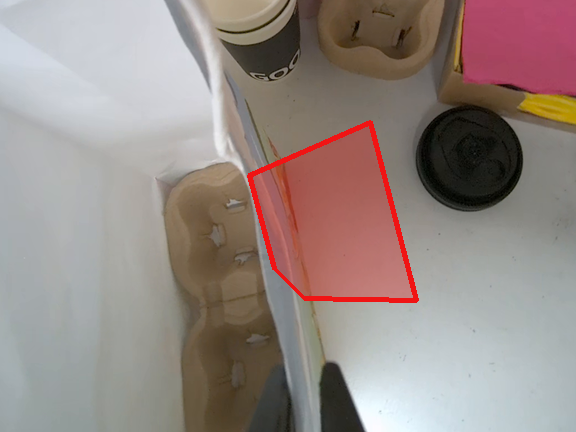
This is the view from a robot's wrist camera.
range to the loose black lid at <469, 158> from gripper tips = 0.275 m
